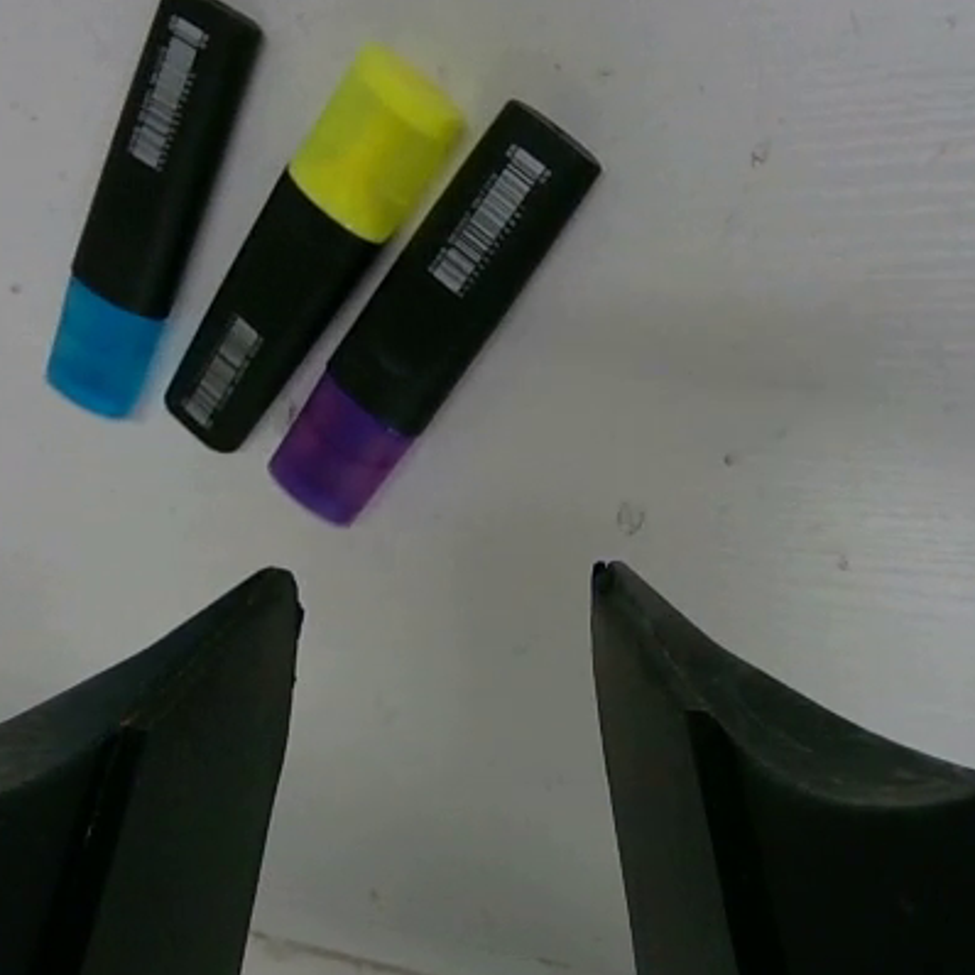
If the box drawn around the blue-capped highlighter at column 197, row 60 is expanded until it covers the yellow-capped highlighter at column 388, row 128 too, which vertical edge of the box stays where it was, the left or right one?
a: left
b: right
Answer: a
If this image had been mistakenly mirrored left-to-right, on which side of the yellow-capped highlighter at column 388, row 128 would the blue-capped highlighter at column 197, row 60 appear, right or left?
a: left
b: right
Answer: b
